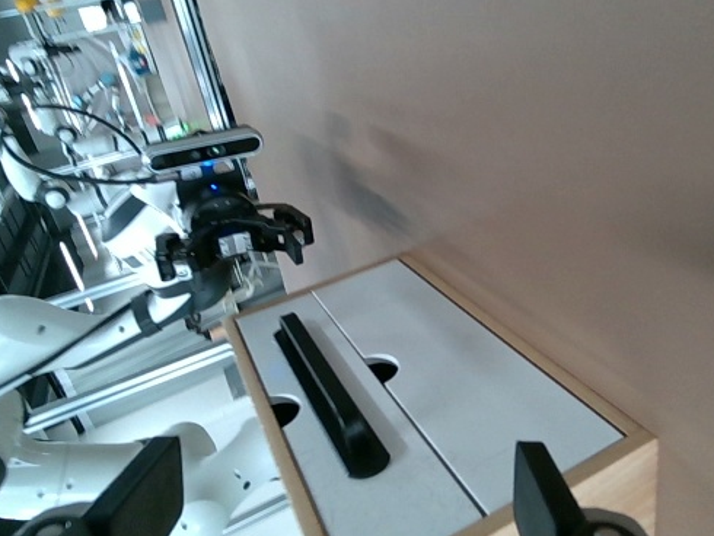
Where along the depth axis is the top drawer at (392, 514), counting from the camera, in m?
approximately 0.31 m
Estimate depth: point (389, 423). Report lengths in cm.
approximately 38 cm
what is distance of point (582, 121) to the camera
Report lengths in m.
approximately 0.29 m
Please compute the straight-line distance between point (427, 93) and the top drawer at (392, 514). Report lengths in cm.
approximately 31 cm
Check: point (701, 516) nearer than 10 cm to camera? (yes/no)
no
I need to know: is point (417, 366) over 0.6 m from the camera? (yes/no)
no
